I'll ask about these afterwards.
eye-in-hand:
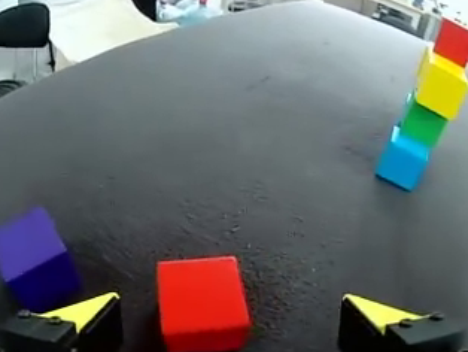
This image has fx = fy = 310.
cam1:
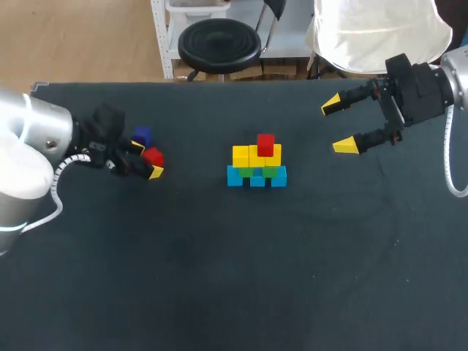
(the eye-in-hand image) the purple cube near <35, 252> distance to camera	0.108 m
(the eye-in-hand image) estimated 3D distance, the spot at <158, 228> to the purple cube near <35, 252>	0.070 m
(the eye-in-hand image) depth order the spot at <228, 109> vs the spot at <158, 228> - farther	the spot at <228, 109>
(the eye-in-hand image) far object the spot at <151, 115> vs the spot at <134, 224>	the spot at <151, 115>
